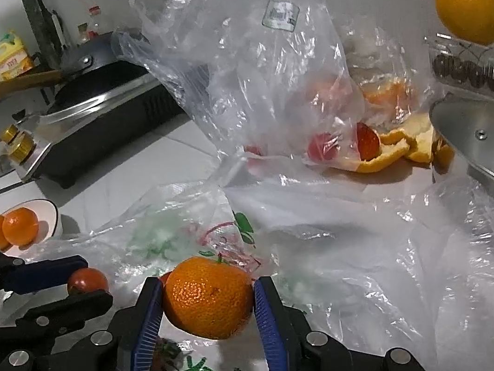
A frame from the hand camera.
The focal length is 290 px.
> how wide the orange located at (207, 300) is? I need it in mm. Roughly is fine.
Probably around 38 mm.
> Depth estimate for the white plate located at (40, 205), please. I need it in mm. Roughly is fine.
I'd estimate 294 mm.
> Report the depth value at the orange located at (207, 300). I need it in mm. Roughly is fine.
Roughly 111 mm.
